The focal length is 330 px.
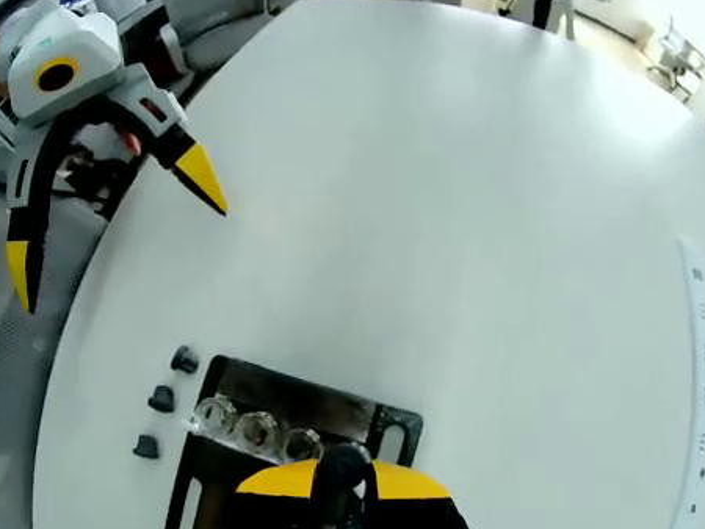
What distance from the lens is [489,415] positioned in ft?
0.58

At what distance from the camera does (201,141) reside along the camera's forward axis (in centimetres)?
29.9

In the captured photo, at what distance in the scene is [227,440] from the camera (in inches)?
5.34

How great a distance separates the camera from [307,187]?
10.22 inches

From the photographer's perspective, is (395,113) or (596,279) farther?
(395,113)

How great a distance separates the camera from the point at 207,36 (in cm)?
116.9

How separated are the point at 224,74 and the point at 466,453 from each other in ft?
1.56

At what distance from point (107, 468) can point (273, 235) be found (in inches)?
8.90

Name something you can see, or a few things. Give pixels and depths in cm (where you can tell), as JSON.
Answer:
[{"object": "white power strip", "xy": [696, 377]}, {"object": "black vise", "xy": [229, 382], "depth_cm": 15.2}, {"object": "dark rubber stopper", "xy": [343, 462], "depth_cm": 10.7}]

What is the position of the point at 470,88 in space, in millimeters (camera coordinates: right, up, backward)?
(132, 200, -318)

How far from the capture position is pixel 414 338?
201mm

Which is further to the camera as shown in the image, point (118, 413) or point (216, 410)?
point (118, 413)

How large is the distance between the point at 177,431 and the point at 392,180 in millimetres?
243

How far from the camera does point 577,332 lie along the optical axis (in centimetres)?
19.4

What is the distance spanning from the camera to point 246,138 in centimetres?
29.4

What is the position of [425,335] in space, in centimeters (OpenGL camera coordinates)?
(4.6, -4.4, -20.1)

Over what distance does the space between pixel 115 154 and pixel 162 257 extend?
132.8 centimetres

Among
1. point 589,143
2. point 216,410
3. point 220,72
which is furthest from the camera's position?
point 220,72
